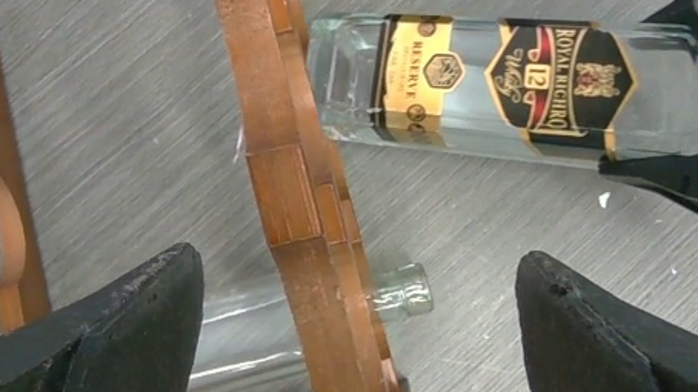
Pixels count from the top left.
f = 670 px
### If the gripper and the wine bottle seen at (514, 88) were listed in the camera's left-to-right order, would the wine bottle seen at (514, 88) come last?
Yes

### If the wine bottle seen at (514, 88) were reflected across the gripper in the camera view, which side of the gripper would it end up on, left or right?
Left

